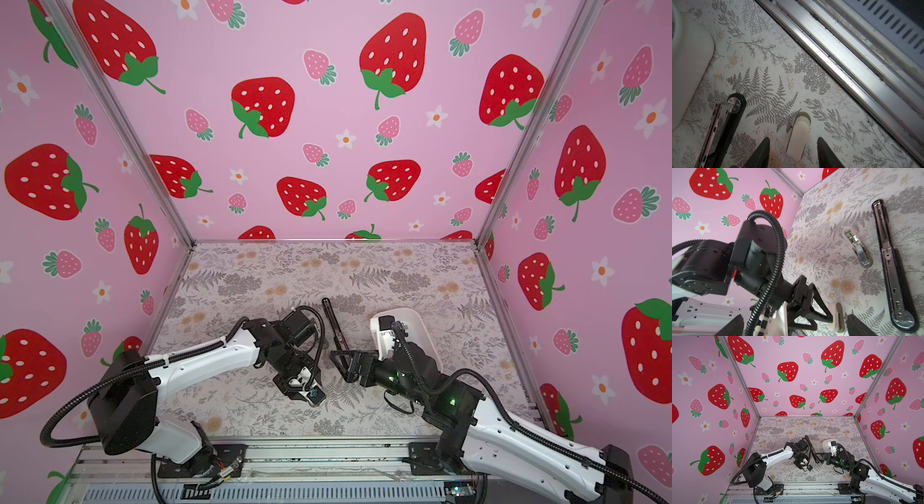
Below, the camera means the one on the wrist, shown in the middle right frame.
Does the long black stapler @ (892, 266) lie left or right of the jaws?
Right, no doubt.
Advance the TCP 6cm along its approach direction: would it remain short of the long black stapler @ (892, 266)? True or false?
True
